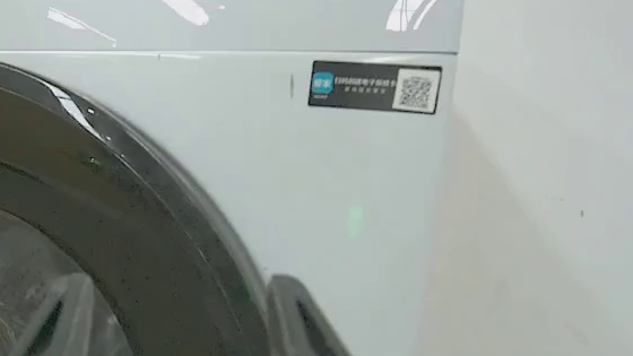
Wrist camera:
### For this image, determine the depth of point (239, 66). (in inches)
13.1

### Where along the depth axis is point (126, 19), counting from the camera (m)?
0.334

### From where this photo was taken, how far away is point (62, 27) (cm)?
33.5

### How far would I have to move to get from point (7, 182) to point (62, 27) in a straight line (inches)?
4.0

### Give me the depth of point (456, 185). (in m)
0.821

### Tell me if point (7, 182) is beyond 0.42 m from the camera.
Nope

